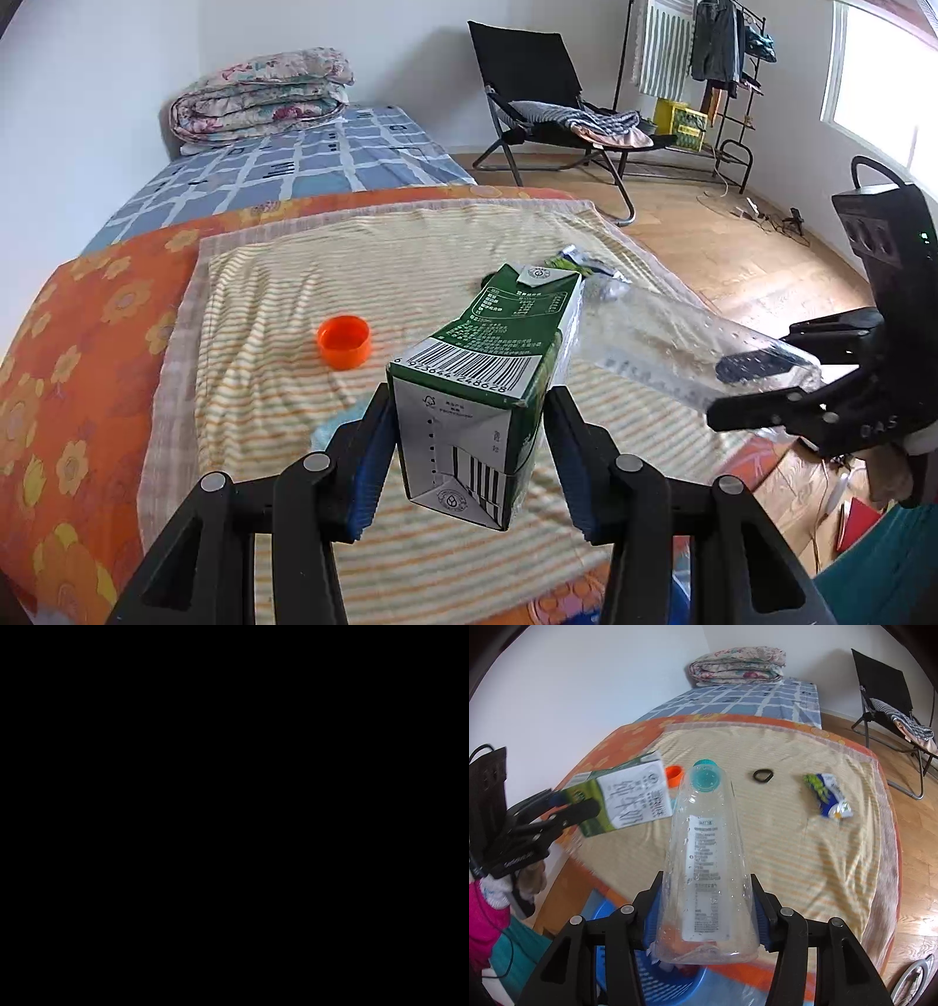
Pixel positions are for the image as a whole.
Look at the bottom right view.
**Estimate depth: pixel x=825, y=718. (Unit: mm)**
Roughly 1100 mm from the viewpoint.

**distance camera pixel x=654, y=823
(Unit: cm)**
That's 30.4 cm.

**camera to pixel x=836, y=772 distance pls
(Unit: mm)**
Pixel x=836, y=772 sits about 288 mm away.

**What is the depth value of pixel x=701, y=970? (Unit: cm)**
Estimated at 21.2 cm.

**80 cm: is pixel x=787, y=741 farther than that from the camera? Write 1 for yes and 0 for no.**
0

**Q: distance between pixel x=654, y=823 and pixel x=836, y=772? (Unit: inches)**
About 14.8 in.

